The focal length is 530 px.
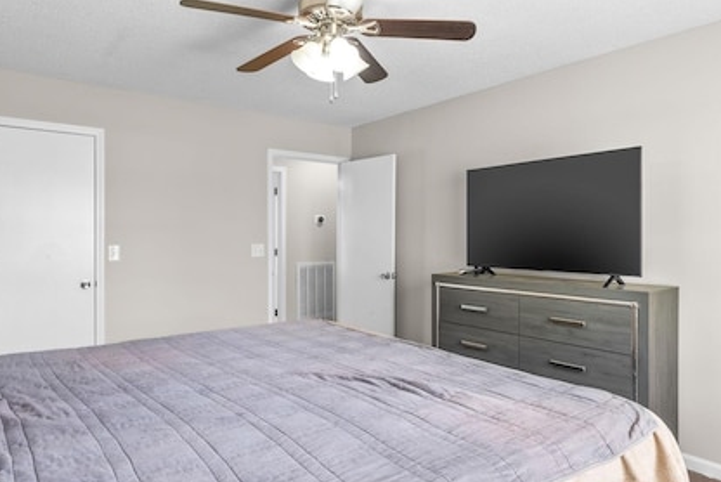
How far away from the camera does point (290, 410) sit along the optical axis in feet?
5.02

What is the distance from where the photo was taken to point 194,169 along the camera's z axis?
173 inches

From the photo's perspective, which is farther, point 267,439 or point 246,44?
point 246,44

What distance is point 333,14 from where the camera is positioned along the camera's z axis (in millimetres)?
2078

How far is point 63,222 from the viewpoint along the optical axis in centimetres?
385

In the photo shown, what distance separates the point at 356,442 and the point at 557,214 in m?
2.41

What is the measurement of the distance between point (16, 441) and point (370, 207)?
3739mm

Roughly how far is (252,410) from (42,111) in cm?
325

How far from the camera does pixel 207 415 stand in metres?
1.50

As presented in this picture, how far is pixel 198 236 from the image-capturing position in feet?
14.5

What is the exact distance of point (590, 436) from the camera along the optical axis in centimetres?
137

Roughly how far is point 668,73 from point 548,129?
81 centimetres

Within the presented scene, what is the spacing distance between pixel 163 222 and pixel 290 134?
1425mm

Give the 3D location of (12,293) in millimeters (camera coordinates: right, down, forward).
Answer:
(-2376, 358, 3682)

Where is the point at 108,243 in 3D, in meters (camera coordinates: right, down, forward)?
(-1.89, 0.02, 4.01)

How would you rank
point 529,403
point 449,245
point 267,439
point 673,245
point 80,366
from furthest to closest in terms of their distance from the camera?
point 449,245, point 673,245, point 80,366, point 529,403, point 267,439

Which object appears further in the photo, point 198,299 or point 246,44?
point 198,299

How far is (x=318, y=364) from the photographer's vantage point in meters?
2.07

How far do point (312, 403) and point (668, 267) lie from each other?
7.63 ft

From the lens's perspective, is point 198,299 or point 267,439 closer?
point 267,439

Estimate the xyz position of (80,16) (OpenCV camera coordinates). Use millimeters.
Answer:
(-1429, -1151, 2709)

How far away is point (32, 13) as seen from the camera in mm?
2677

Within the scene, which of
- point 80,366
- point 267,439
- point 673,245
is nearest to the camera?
point 267,439
